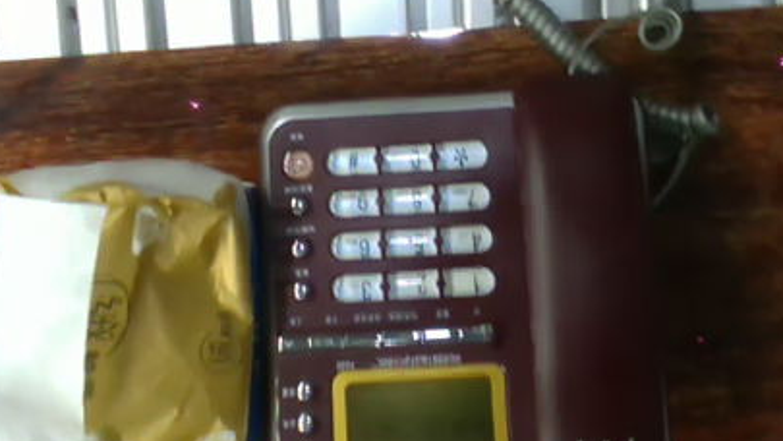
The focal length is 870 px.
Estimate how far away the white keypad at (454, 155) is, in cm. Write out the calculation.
True size: about 2.0 cm
Opposite edges: (437, 155), (486, 155)
Size in the image = 486 - 437 = 49 px
Distance from the camera = focal length * true size / size in the image = 870 * 2.0 / 49 = 35.5 cm
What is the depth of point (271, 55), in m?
0.397
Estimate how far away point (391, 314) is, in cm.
36.6
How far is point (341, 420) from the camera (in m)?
0.362
